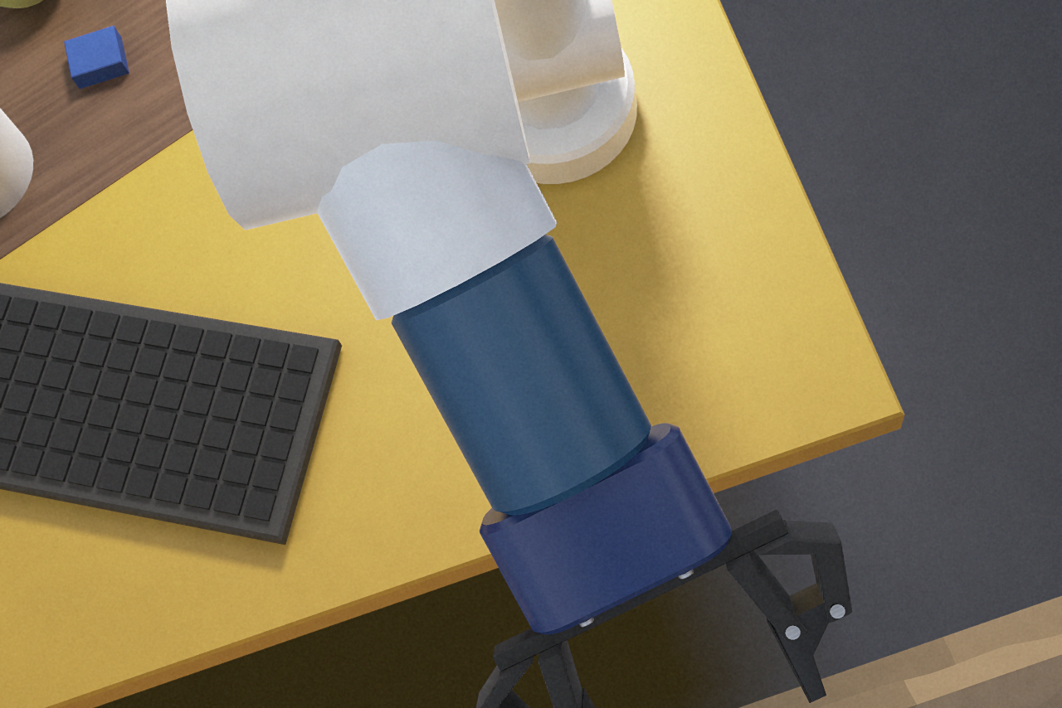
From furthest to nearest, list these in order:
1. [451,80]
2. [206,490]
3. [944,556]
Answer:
[944,556], [206,490], [451,80]

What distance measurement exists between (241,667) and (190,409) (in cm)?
79.2

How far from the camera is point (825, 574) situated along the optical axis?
47.3 cm

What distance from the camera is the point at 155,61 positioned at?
3.518ft

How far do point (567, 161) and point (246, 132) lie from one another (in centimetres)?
55.3

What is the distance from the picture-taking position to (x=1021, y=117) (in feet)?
5.92

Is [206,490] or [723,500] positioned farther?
[723,500]

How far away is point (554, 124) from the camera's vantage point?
971 millimetres

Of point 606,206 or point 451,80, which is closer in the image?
point 451,80

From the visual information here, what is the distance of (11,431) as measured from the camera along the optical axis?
963mm

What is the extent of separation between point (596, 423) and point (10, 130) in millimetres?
692

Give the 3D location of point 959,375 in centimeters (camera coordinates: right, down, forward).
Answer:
(46.6, 2.4, 170.0)

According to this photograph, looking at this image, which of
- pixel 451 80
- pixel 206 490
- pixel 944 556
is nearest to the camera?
pixel 451 80

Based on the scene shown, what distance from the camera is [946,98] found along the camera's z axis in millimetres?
1826

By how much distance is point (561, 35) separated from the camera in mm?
870

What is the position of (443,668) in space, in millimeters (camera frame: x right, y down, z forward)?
(-93, 333, 1651)

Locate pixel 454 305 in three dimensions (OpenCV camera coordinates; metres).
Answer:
(-0.022, -0.014, 0.447)

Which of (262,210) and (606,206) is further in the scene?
(606,206)

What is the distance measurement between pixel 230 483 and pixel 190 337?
10.1cm

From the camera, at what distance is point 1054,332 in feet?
5.59

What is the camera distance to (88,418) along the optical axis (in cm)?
96.4

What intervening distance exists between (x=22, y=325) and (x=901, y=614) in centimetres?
98.3

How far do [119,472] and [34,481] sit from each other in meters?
0.06
